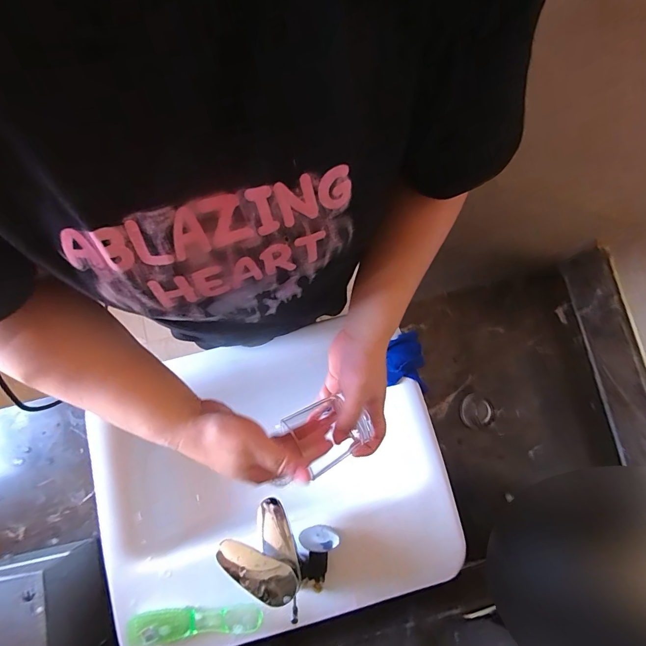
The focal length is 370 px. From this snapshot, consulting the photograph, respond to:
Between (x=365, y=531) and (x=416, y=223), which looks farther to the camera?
(x=365, y=531)

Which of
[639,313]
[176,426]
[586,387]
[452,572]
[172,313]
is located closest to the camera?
[172,313]

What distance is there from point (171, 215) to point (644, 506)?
2.771ft

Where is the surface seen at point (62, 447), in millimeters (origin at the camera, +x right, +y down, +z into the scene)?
(-496, 237, 709)

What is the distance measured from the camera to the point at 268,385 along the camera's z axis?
600 millimetres

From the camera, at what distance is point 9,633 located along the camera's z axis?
0.53 meters

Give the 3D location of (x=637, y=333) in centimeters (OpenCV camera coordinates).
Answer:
(53.7, 1.7, 63.6)

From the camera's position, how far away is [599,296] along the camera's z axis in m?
0.69

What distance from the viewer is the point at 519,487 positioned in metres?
0.70

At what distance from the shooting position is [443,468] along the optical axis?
60.5 cm

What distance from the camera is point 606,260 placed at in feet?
2.18

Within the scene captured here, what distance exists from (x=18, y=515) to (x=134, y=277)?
733 millimetres

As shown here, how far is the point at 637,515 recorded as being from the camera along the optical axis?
2.079 ft

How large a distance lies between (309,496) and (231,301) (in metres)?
0.47

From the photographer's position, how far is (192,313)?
11.32 inches

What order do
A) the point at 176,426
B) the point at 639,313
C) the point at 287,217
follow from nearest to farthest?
the point at 287,217 < the point at 176,426 < the point at 639,313

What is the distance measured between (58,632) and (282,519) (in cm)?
37.1

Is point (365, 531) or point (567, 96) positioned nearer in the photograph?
point (567, 96)

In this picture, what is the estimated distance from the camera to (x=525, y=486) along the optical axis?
70.1 centimetres

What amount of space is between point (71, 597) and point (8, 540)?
0.640 ft

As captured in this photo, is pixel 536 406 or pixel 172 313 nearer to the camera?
pixel 172 313

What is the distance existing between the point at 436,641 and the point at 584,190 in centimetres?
68.7

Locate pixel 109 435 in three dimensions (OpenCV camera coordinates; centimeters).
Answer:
(-36.1, 19.0, 63.0)
